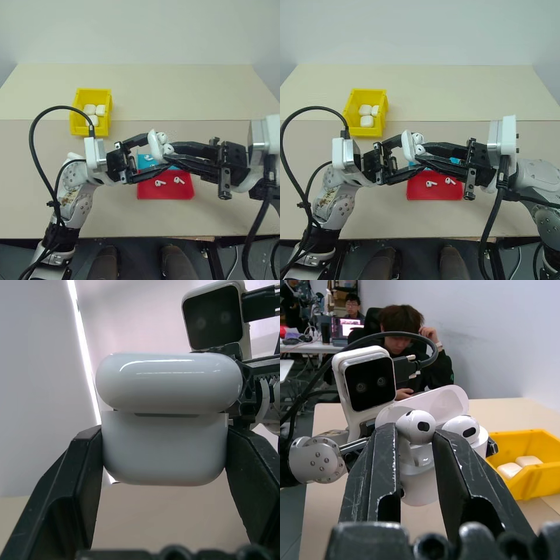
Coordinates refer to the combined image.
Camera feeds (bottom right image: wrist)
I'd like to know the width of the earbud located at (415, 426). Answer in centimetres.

1.6 cm

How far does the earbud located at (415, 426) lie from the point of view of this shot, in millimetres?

95 mm

